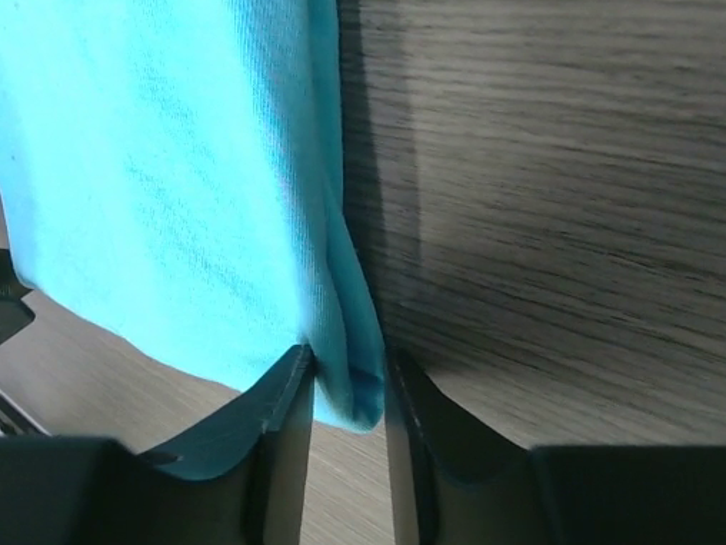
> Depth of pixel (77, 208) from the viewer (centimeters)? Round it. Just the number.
20
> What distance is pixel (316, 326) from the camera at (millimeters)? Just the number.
136
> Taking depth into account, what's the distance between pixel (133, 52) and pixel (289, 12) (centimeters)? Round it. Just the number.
6
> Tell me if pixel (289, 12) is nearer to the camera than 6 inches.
yes
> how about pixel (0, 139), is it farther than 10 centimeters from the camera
yes
